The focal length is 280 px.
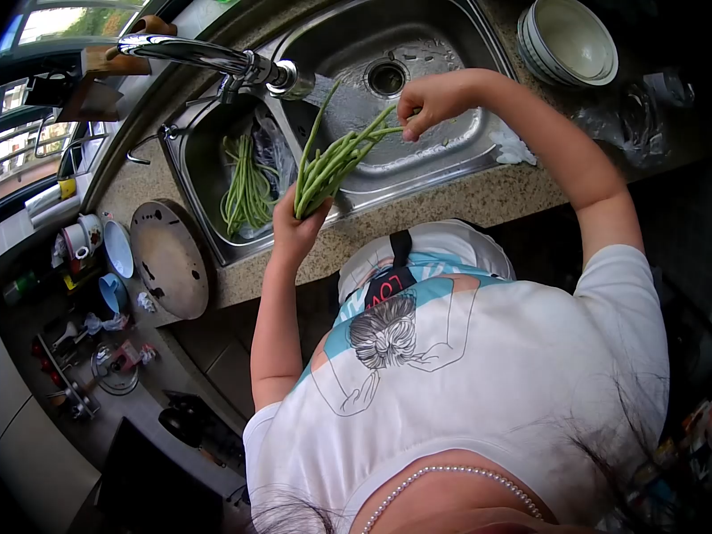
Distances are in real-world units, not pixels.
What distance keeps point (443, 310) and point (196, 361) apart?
49.40 inches

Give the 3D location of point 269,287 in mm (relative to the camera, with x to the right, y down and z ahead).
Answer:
(-125, 30, 381)

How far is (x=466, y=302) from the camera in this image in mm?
198

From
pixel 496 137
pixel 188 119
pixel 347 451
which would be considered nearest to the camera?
pixel 347 451

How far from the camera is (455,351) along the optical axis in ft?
0.63

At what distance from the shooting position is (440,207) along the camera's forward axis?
1.543 feet

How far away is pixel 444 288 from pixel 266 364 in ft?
0.93

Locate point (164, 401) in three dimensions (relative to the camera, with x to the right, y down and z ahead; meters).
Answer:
(-1.095, 0.772, 1.144)

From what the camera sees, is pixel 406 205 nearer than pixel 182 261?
Yes

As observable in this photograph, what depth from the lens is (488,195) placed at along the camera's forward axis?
1.439ft

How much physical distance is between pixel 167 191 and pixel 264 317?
0.50 meters

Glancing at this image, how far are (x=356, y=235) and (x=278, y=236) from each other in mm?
201

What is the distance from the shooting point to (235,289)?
0.67 metres

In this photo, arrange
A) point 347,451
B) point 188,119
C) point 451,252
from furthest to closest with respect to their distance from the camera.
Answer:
point 188,119
point 451,252
point 347,451

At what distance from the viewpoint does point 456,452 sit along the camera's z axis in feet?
0.49

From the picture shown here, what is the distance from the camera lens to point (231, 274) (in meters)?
0.65

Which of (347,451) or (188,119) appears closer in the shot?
(347,451)

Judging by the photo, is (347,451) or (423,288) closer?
(347,451)

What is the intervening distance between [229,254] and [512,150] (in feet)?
2.26

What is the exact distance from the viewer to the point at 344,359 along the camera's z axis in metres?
0.22

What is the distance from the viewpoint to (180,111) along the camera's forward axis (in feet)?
1.66

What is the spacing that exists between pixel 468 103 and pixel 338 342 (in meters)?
0.27

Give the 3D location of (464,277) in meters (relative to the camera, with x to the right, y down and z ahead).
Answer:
(0.094, 0.009, 0.228)
